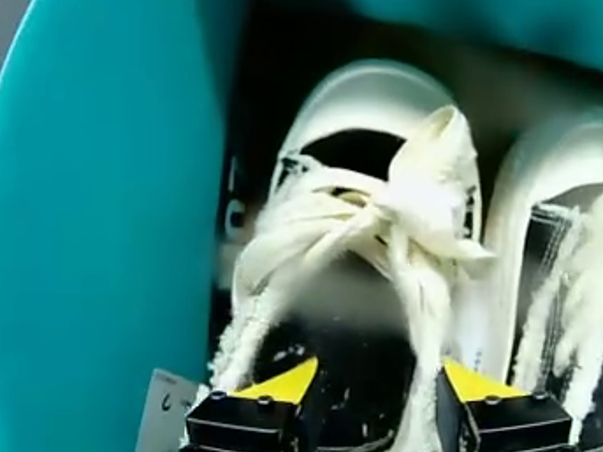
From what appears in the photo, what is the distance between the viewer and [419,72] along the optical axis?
0.142 meters

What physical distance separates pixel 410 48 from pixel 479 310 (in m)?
0.148

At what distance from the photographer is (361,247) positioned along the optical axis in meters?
0.114

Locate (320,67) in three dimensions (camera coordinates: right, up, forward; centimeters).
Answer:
(0.8, 8.8, 19.4)

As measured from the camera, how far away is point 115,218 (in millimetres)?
99

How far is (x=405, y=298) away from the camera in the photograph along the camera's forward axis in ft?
0.361

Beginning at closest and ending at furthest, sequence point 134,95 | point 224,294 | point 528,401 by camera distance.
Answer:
point 528,401 < point 134,95 < point 224,294

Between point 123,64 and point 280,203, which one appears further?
point 280,203

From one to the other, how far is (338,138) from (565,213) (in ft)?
0.321

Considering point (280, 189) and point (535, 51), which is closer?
point (280, 189)

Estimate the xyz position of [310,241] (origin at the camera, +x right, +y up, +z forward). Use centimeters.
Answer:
(0.3, -0.5, 11.2)

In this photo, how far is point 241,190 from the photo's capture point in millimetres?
176

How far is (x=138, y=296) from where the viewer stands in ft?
0.365

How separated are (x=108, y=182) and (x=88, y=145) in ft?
0.042

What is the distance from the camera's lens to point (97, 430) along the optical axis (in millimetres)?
87

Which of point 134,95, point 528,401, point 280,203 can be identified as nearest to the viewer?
point 528,401

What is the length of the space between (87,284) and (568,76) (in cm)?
25.4

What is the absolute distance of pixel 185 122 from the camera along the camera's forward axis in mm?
128

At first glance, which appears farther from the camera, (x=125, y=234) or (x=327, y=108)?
(x=327, y=108)

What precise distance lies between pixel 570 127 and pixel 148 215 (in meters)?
0.174

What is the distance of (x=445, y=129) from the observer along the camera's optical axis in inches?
4.72

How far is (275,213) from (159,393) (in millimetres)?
78

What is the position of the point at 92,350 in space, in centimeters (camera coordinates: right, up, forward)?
(-6.1, -3.4, 8.9)
